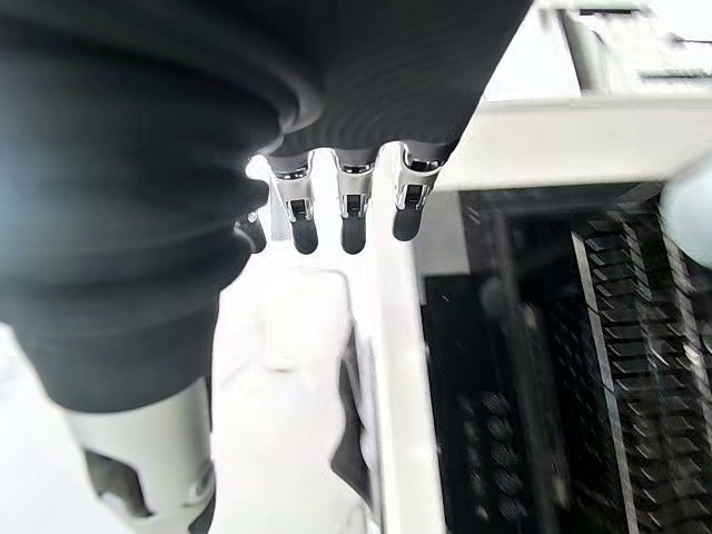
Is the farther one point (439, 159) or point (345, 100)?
point (439, 159)

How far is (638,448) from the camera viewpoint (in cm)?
37.2

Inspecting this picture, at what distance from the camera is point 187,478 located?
0.074m

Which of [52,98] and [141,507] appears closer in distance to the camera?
[52,98]

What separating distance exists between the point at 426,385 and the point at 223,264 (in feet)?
1.008

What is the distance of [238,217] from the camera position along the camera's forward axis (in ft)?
0.203

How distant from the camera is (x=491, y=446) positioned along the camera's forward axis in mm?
359

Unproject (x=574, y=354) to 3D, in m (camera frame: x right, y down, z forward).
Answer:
(0.258, 0.076, 0.385)

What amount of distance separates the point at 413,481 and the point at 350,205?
0.268m

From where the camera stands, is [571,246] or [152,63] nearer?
[152,63]

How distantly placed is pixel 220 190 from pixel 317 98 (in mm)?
26

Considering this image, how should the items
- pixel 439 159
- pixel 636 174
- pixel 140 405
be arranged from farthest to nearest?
1. pixel 636 174
2. pixel 439 159
3. pixel 140 405

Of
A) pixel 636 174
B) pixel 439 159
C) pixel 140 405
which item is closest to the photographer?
pixel 140 405

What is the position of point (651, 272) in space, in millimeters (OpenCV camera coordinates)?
(352, -14, 395)

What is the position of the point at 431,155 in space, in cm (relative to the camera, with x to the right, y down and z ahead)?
(3.1, -4.3, 11.8)

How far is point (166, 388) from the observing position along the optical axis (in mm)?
62

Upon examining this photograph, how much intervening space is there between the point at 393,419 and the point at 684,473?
0.332 meters

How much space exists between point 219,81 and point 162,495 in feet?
0.250

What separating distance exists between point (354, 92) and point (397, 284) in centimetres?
28.5

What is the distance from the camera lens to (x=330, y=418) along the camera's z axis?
0.539 metres

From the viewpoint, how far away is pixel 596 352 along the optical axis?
385 mm

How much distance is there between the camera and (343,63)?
5.9 centimetres

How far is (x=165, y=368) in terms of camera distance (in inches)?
2.39
